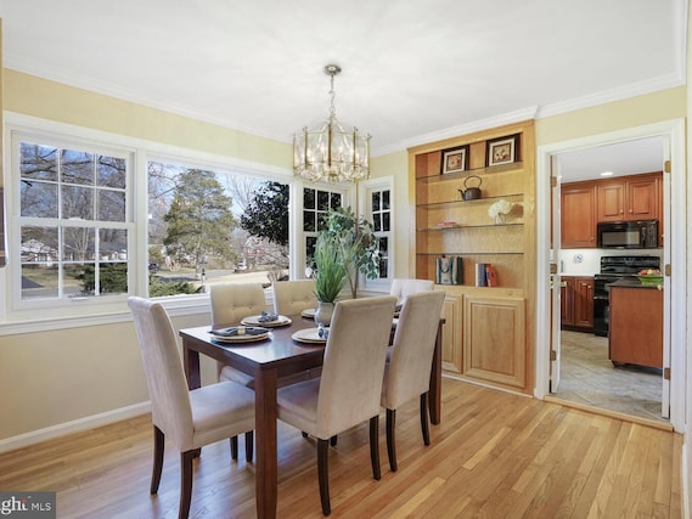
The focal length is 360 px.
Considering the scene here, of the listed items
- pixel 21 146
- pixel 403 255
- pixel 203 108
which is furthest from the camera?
pixel 403 255

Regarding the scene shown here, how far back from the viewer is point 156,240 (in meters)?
3.24

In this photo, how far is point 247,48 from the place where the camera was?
7.54 ft

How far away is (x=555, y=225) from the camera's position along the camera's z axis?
3235 mm

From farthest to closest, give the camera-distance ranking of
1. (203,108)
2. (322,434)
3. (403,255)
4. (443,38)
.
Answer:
(403,255) → (203,108) → (443,38) → (322,434)

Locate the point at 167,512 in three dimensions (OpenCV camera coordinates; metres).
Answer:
(-0.87, 1.24, 1.82)

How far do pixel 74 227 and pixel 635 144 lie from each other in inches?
212

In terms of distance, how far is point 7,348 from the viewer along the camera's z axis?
247 cm

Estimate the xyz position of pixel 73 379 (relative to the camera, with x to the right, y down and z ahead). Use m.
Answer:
(-1.95, 0.86, 2.70)

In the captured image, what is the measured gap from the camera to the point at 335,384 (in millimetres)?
1771

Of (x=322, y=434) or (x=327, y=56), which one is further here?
(x=327, y=56)

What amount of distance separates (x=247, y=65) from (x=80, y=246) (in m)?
1.83

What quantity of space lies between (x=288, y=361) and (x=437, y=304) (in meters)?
1.04

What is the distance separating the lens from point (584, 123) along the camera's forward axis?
9.67 ft

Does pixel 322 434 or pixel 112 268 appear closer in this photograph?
pixel 322 434

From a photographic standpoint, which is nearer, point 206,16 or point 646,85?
point 206,16

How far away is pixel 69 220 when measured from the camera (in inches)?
109

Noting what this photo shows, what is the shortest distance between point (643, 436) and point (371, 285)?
299 centimetres

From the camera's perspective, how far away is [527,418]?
278 centimetres

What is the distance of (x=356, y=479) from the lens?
2.05m

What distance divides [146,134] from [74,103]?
48cm

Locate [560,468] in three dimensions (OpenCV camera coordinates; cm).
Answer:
(127, 124, 211)

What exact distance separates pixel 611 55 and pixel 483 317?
2.29 metres
